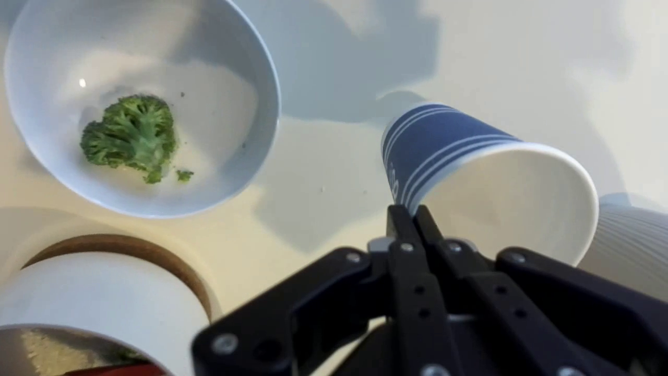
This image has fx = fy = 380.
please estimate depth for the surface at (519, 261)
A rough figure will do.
12 cm
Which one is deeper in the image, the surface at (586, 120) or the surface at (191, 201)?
The surface at (586, 120)
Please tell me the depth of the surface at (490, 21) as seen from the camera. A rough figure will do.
33 cm
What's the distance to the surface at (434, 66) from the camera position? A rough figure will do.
34 cm
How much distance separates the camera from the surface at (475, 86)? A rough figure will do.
35 cm
